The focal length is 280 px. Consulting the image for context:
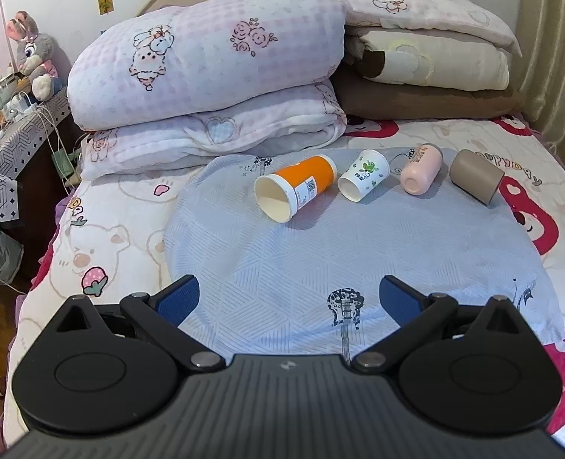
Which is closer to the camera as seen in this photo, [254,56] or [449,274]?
[449,274]

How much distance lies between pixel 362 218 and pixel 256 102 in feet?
1.07

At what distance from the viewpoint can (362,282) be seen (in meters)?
0.39

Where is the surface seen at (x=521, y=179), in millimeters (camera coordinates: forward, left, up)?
(512, -602, 114)

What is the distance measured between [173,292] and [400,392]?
10.0 centimetres

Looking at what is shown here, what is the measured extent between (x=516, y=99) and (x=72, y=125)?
1.80 metres

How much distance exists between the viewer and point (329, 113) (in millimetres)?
556

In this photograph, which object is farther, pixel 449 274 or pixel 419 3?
pixel 419 3

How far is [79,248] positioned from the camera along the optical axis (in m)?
0.48

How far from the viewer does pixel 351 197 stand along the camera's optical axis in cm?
48.5

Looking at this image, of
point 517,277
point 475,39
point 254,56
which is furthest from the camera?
point 475,39

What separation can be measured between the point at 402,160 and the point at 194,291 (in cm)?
54.4

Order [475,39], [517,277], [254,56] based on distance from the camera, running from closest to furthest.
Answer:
1. [517,277]
2. [254,56]
3. [475,39]

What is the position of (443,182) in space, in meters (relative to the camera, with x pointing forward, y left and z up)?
(0.496, -0.325, 0.090)

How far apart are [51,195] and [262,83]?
112.0 centimetres

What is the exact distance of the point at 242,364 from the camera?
0.06 metres

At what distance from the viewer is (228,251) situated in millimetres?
445

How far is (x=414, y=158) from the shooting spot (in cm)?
46.9

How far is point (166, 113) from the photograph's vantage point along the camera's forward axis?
522 mm

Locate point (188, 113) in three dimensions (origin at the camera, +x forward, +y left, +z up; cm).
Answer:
(54.2, 20.2, 24.6)

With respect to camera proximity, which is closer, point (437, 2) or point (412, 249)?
point (412, 249)

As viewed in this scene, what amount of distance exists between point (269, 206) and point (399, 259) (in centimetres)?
22.7

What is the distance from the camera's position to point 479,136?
2.027 ft
